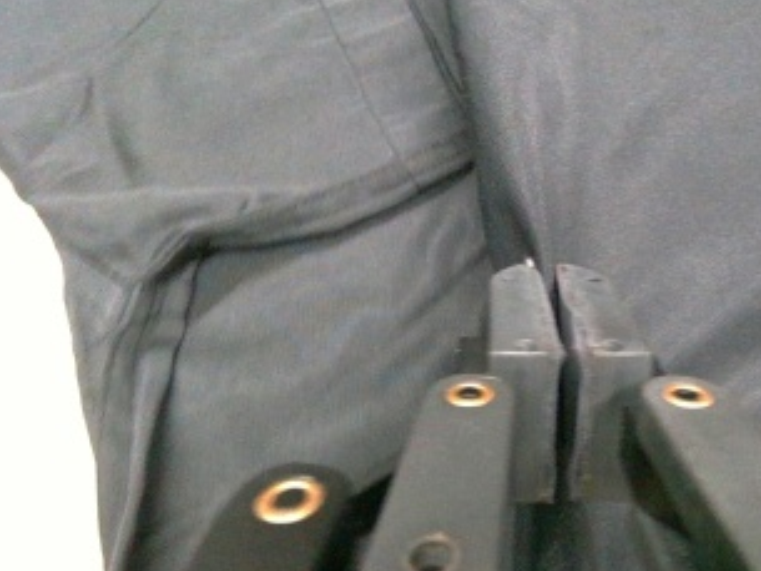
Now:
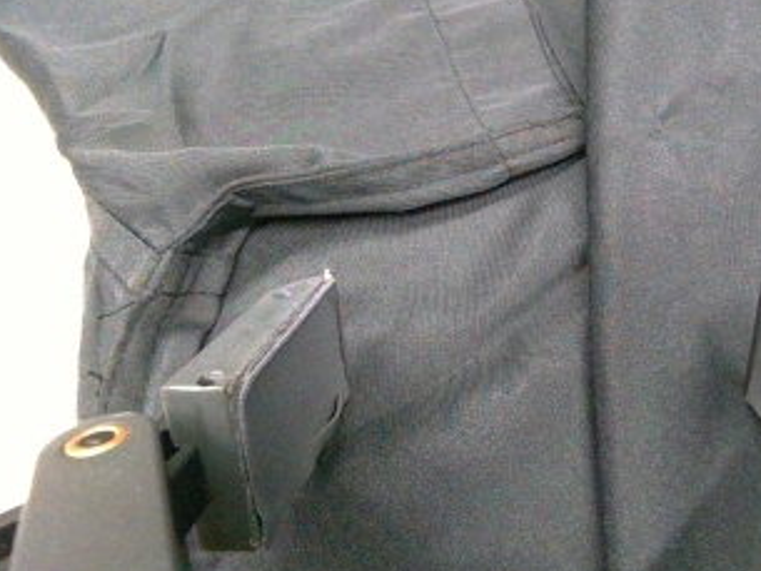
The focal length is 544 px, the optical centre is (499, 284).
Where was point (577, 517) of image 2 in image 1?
hidden
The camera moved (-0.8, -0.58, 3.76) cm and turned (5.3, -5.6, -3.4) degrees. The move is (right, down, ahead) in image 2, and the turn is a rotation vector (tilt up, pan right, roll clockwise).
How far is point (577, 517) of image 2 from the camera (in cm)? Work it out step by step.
In image 1: hidden, so can't triangulate
Estimated depth ≈ 10.4 cm
